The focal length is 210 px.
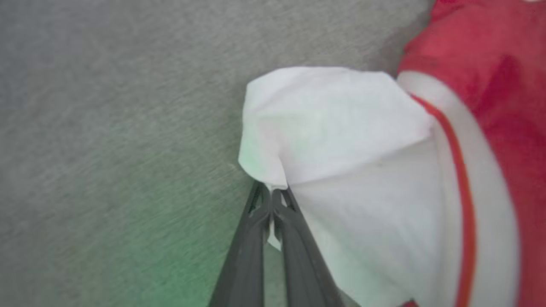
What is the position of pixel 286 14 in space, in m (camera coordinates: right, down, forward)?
(0.008, -0.075, 0.115)

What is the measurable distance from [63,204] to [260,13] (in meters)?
0.144

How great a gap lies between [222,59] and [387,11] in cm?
9.9

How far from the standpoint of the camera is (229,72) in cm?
11.1

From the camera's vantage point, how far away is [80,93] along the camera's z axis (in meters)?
0.105

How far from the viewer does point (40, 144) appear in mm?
103

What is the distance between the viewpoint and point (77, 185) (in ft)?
0.340

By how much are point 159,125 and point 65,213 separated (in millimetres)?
66

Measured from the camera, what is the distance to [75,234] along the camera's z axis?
0.337 ft

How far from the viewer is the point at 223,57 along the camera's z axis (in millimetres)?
111

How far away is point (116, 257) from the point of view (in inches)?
4.10

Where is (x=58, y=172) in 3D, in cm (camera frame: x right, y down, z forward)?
(-10.9, 1.2, 10.3)

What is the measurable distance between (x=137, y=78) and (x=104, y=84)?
0.056 feet

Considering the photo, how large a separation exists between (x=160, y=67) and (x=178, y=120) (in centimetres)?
3.0

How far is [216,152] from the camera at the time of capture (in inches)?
4.29

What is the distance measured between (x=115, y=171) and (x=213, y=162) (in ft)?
0.162

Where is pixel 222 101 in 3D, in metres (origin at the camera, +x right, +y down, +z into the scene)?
(-0.026, -0.025, 0.110)

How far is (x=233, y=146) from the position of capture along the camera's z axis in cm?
11.0
